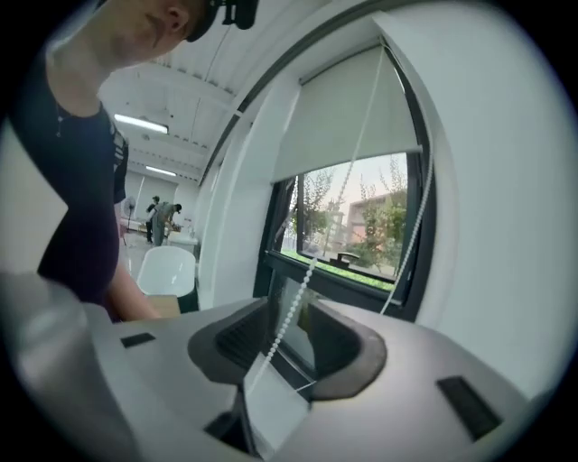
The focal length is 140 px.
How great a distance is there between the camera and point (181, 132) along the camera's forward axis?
79.39 inches

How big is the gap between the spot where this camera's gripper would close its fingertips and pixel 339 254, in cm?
64.6

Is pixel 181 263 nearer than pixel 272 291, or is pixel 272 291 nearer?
pixel 272 291

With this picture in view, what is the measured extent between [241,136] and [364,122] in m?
1.578

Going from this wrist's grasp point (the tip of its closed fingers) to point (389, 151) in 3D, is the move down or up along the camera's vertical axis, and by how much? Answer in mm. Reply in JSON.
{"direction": "up", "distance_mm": 325}

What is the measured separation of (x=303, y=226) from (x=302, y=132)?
1.939 ft

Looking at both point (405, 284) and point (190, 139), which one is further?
point (190, 139)

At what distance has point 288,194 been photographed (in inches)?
34.45

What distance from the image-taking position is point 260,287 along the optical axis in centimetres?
84.3

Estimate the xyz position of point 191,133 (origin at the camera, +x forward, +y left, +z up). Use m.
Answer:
(2.104, 2.066, 2.078)

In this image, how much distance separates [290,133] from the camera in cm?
77.8

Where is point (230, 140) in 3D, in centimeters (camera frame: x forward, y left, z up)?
(201.5, 105.2, 163.5)

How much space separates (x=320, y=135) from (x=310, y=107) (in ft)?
1.053

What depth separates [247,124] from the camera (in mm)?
1468

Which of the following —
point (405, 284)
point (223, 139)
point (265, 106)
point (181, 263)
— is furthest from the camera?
point (223, 139)

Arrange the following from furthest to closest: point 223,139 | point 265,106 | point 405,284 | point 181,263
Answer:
point 223,139, point 181,263, point 265,106, point 405,284

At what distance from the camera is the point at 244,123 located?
1.447 metres

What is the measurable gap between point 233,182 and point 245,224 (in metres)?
0.237

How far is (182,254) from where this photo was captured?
1.662 meters

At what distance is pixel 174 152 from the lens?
111.07 inches

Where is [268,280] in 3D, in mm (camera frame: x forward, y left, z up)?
(877, 146, -318)

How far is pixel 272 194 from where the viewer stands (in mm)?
821

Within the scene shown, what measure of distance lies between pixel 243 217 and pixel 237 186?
0.174 m

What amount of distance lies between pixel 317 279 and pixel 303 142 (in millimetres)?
708

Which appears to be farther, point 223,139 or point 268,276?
point 223,139

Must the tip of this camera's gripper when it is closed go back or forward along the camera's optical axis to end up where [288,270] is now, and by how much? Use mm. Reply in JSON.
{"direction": "forward", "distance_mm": 558}

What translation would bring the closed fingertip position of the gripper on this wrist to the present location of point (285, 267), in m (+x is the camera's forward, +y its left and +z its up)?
(0.575, 0.017, -0.125)
